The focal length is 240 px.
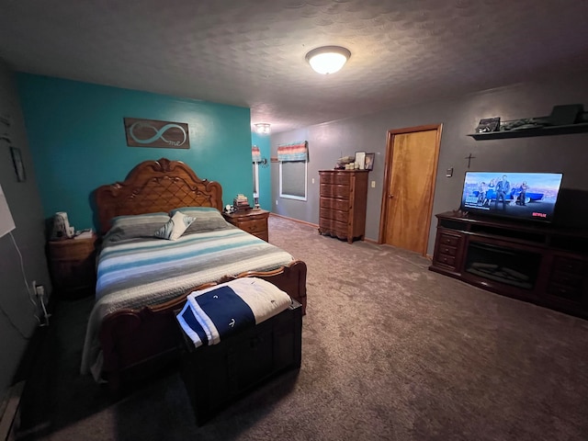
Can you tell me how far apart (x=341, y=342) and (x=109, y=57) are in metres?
3.14

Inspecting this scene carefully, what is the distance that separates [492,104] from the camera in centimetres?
298

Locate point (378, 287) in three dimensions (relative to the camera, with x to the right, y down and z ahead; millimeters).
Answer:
(1018, 798, 2900)

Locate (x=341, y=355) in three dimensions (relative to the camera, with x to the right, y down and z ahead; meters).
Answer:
(0.36, 1.04, 1.86)

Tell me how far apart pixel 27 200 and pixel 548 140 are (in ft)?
17.6

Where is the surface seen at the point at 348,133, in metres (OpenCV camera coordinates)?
(1.07, -1.69, 4.72)

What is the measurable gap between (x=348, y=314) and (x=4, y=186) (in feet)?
9.98

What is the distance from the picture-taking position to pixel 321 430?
52.2 inches

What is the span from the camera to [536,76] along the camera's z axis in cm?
254

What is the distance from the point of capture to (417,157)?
382cm

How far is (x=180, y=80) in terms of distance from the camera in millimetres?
2662

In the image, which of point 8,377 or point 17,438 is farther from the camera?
point 8,377

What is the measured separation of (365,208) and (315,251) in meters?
1.36

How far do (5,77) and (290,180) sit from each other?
4.85 metres

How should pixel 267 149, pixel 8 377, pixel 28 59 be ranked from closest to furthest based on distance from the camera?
pixel 8 377 < pixel 28 59 < pixel 267 149

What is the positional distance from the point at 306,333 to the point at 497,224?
7.92 ft

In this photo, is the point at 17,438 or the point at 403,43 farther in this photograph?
the point at 403,43

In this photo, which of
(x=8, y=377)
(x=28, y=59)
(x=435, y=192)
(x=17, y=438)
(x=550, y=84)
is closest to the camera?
(x=17, y=438)

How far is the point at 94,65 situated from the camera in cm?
228

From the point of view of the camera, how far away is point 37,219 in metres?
2.44

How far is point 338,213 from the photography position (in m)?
4.66

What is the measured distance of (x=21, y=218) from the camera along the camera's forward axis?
2070mm

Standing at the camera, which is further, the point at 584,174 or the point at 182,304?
the point at 584,174
